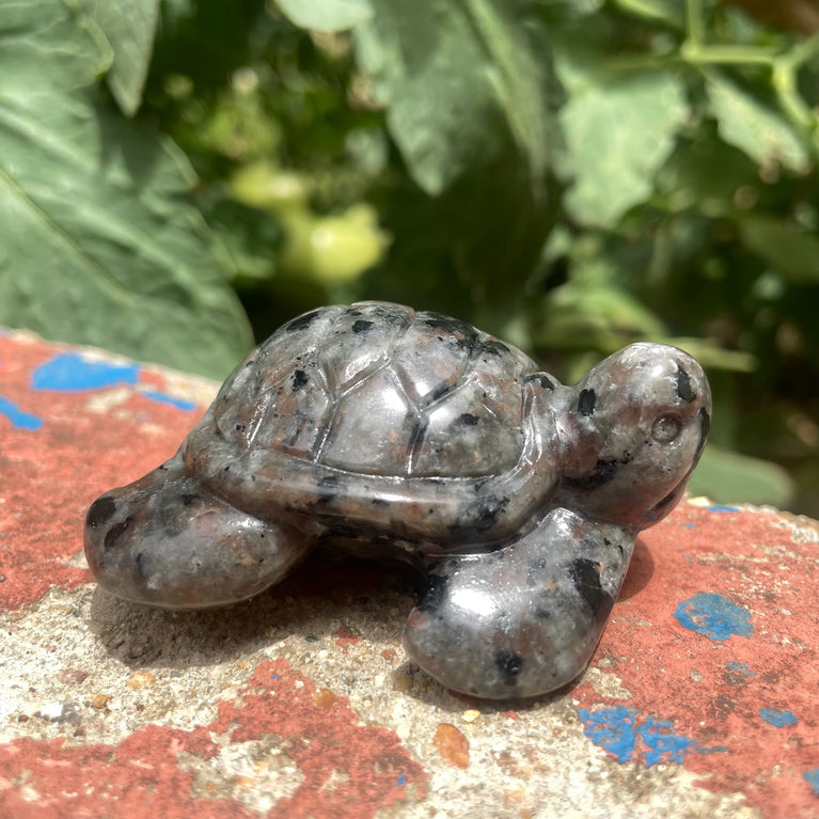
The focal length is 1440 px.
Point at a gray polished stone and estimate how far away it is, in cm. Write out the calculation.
Position in the image: (419, 486)
Opposite edges: (94, 503), (688, 477)
Span in pixels = √((688 − 94)² + (503 − 477)²) = 595 px
Actual span ≈ 4.8 cm
Depth = focal length × actual span / span in pixels = 1440 × 4.8 / 595 = 11.6 cm
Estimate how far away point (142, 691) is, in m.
0.115
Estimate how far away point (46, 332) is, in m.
0.170
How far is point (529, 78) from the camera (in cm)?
16.8
